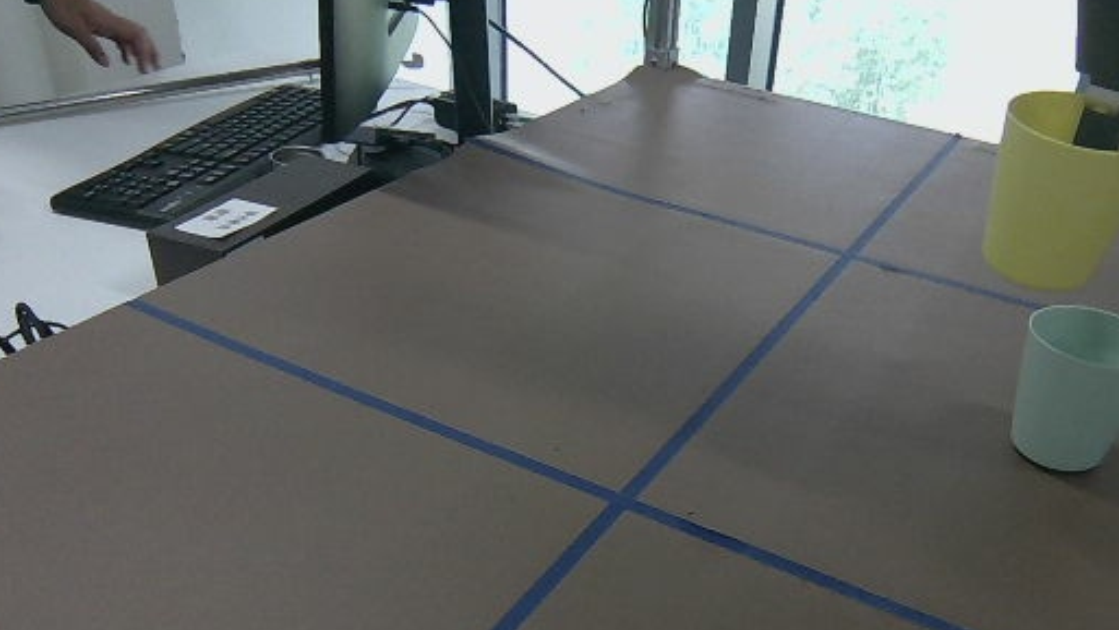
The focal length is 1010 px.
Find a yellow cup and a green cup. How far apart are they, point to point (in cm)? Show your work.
Yellow cup: at (1063, 197), depth ≈ 52.4 cm
Green cup: at (1083, 378), depth ≈ 58.1 cm
Difference in the image plane ≈ 9.6 cm
Depth difference = 58.1 − 52.4 = 5.7 cm
Distance = √(difference in the image plane² + depth difference²) = √(9.6² + 5.7²) = 11.2 cm
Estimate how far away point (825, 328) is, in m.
0.757
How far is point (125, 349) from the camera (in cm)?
65.4
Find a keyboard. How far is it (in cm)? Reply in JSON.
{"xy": [190, 171], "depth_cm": 108.5}
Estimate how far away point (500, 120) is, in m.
1.192
